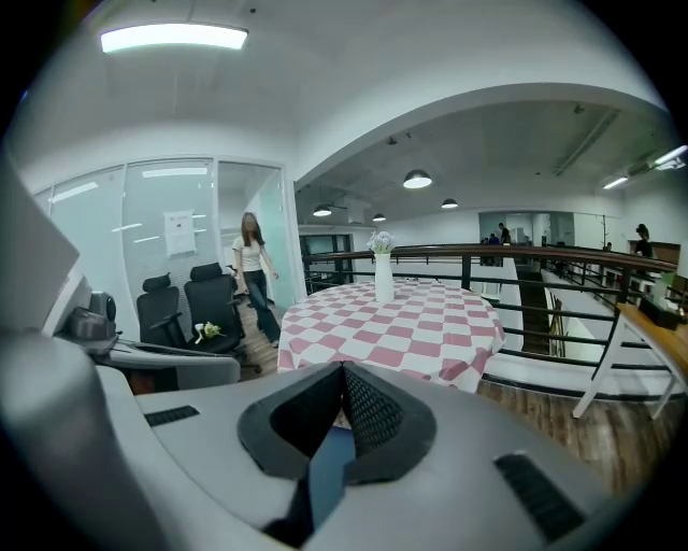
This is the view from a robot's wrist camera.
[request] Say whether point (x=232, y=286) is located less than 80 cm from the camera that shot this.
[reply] no
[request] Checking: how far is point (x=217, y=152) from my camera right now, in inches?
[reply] About 54.0 in.
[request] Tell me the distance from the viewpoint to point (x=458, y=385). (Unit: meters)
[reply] Around 0.330 m.
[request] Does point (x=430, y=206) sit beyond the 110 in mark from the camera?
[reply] yes
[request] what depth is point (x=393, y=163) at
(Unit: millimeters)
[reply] 3663 mm or so.
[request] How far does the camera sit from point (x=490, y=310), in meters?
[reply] Estimated at 0.525 m.
